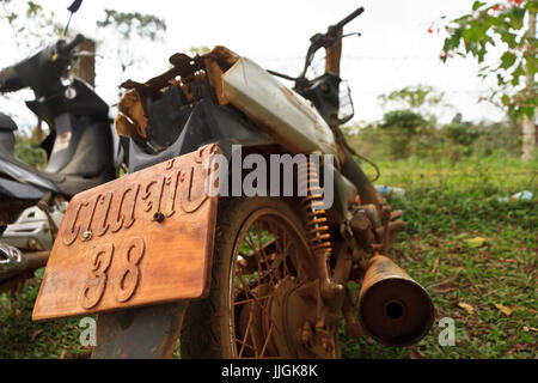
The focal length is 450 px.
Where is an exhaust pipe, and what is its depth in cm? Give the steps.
Location: (393, 304)
Opposite edges: (371, 260), (413, 344)
Apparent span = sqrt((413 - 371)^2 + (344 - 260)^2) = 94 px
Actual span: about 15.8 cm
Distance from the camera = focal length * actual span / apparent span = 450 * 15.8 / 94 = 75.6 cm
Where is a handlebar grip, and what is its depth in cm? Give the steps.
Location: (349, 18)
Opposite edges: (335, 28), (364, 7)
Apparent span = sqrt((364 - 335)^2 + (28 - 7)^2) = 36 px
Actual span: about 10.0 cm
Distance from the camera = focal length * actual span / apparent span = 450 * 10.0 / 36 = 125.0 cm
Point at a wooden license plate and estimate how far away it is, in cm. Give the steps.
Location: (133, 241)
Opposite edges: (32, 315), (216, 150)
Apparent span = sqrt((216 - 32)^2 + (315 - 150)^2) = 247 px
Actual span: about 30.8 cm
Distance from the camera = focal length * actual span / apparent span = 450 * 30.8 / 247 = 56.1 cm
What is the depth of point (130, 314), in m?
0.55
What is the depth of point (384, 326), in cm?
77.3
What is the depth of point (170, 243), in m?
0.54
